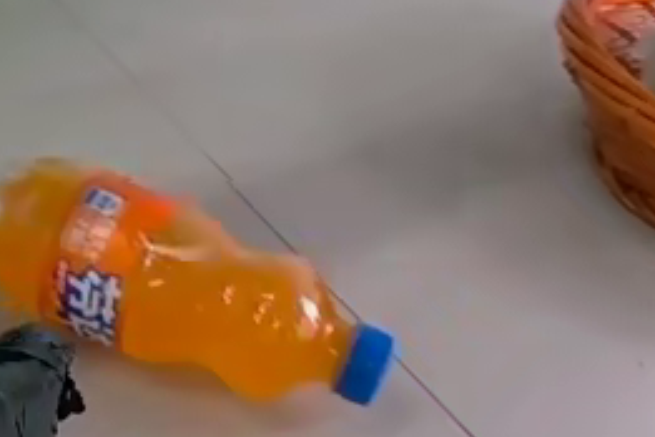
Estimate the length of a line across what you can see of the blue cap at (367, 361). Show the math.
Actual size ~ 2.9 cm
Edge pixels: (352, 401), (381, 329)
Size in the image = sqrt((381 - 352)**2 + (401 - 329)**2) = 78 px
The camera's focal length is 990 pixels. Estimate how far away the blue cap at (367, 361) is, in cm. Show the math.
Depth = focal length * actual size / size in the image = 990 * 2.9 / 78 = 36.8 cm
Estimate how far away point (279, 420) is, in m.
0.37
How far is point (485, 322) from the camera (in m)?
0.44
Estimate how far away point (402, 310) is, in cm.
43.2
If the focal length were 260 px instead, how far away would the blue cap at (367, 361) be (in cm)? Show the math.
Depth = focal length * actual size / size in the image = 260 * 2.9 / 78 = 9.7 cm
